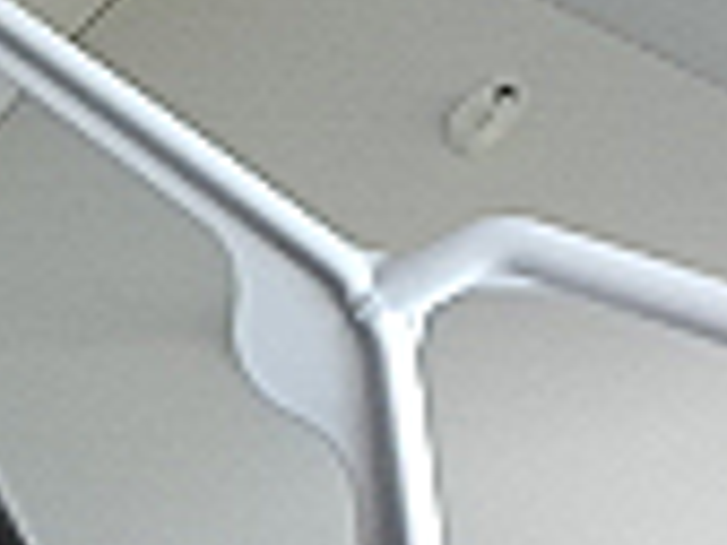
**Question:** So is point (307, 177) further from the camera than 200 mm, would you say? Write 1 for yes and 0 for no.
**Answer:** 1

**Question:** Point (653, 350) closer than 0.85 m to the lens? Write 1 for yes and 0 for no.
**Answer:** 1

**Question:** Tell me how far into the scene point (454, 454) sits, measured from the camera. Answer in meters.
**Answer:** 0.369 m.

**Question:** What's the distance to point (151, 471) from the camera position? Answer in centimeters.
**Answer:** 36.2 cm.

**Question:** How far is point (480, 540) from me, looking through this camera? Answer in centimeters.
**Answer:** 36.4 cm.

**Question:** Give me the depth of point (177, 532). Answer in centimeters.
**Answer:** 35.5 cm.

